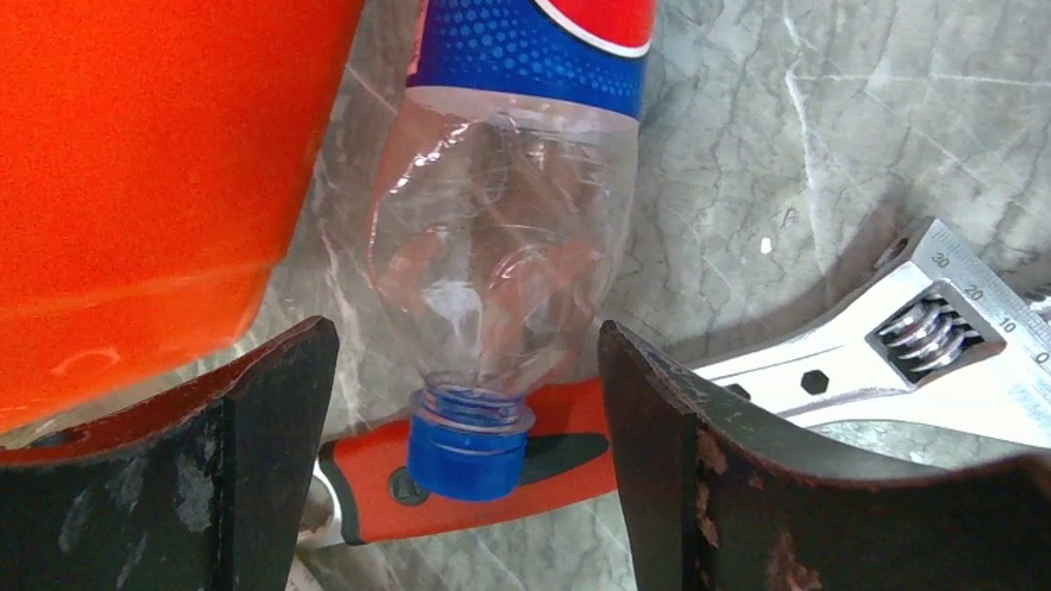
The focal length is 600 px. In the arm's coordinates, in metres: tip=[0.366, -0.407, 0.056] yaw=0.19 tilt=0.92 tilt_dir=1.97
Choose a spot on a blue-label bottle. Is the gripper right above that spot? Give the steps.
Blue-label bottle: at (528, 129)
Where the gripper would land: (465, 330)
Gap right in the image: about 0.019 m
Gap up in the image: about 0.043 m
Image right, in the arm's axes = (cos(yaw), sin(yaw)) = (cos(0.19), sin(0.19)) = (0.982, 0.189)
Image up, in the arm's axes = (-sin(yaw), cos(yaw)) = (-0.189, 0.982)
Move = gap right * image right + gap up * image up = 0.019 * (0.982, 0.189) + 0.043 * (-0.189, 0.982) = (0.011, 0.046) m
Target = tip + move = (0.366, -0.407) + (0.011, 0.046) = (0.377, -0.361) m
Length of the move = sqrt(0.011^2 + 0.046^2) = 0.047 m
Lined up (within 0.02 m)? 0.047 >= 0.02, so no
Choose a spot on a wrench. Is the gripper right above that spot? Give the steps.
Wrench: at (931, 340)
Where the gripper would land: (465, 330)
Gap right in the image: about 0.110 m
Gap up in the image: about -0.001 m
Image right, in the arm's axes = (cos(yaw), sin(yaw)) = (cos(0.19), sin(0.19)) = (0.982, 0.189)
Image up, in the arm's axes = (-sin(yaw), cos(yaw)) = (-0.189, 0.982)
Move = gap right * image right + gap up * image up = 0.110 * (0.982, 0.189) + (-0.001) * (-0.189, 0.982) = (0.108, 0.020) m
Target = tip + move = (0.366, -0.407) + (0.108, 0.020) = (0.474, -0.387) m
Length of the move = sqrt(0.108^2 + 0.020^2) = 0.110 m
Lined up (within 0.02 m)? 0.110 >= 0.02, so no
